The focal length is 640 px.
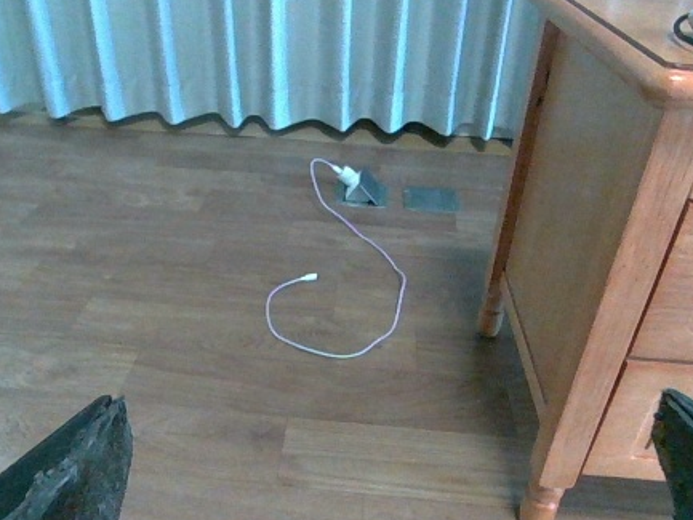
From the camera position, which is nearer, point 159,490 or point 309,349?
point 159,490

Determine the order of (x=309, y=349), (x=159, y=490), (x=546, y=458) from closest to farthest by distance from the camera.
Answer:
(x=546, y=458) → (x=159, y=490) → (x=309, y=349)

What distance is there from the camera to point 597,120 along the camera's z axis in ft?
1.86

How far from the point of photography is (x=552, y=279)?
0.69 m

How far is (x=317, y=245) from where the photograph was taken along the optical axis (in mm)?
1259

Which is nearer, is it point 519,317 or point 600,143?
point 600,143

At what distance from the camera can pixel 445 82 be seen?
1712 millimetres

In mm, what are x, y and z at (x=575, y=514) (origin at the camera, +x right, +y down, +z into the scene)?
(266, 296, 735)

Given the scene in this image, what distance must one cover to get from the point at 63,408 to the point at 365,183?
2.886ft

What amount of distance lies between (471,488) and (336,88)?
3.998 feet

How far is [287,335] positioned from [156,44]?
1008 millimetres

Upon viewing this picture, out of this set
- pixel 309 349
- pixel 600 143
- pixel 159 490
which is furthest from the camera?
pixel 309 349

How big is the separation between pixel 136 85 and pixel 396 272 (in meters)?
0.99

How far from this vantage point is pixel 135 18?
1629 millimetres

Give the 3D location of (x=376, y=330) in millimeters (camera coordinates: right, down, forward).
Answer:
(48, 114, 1030)

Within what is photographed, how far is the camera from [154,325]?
1.01 m

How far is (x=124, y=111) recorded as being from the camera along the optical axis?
5.791ft

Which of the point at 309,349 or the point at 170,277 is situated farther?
the point at 170,277

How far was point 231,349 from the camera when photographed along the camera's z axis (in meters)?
0.97

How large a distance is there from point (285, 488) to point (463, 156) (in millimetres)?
1187

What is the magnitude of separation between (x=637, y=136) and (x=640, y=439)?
0.30 meters

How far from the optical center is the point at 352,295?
111.4 centimetres

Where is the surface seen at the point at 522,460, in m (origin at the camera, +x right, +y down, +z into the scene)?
(0.224, 0.255, 0.807)
